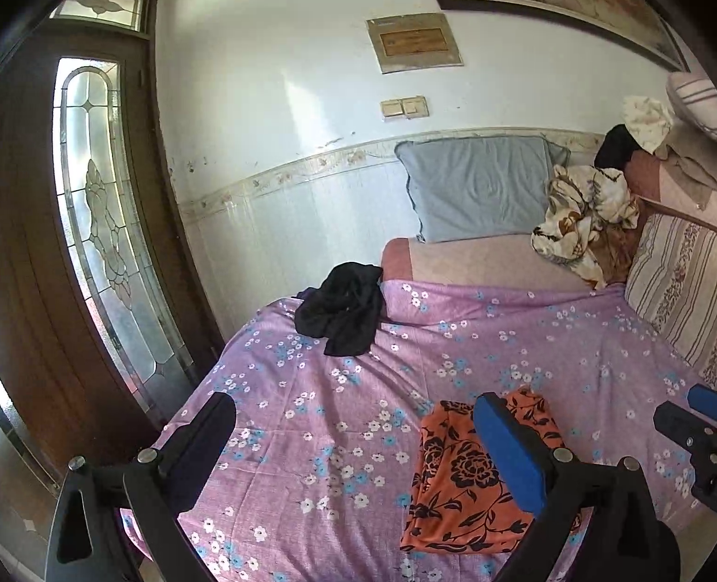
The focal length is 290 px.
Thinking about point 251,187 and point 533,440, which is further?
point 251,187

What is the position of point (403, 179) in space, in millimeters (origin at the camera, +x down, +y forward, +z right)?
(-416, 997, 166)

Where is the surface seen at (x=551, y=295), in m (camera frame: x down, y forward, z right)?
(0.003, 0.726, 0.583)

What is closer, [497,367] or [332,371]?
[497,367]

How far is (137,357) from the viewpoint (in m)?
0.790

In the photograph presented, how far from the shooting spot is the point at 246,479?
391 millimetres

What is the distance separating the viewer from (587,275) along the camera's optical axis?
27.63 inches

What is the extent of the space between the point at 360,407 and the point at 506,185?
84.3 centimetres

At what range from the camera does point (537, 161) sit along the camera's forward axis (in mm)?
804

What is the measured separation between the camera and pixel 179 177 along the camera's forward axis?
3.596 feet

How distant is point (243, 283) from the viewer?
4.153 feet

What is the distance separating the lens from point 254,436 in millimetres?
500

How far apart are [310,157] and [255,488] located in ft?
3.509

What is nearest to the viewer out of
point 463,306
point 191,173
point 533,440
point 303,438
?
point 533,440

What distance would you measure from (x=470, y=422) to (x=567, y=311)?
54.7 centimetres

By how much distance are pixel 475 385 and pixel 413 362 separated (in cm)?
16.7

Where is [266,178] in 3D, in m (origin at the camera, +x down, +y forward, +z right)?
(-0.467, 1.071, -0.374)

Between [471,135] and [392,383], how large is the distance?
0.916 meters

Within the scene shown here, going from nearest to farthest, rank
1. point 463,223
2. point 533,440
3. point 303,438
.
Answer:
point 533,440 → point 303,438 → point 463,223

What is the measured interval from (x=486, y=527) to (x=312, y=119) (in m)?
1.246

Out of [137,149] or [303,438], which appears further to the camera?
[137,149]

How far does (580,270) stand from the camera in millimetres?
711

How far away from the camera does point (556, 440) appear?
0.302m
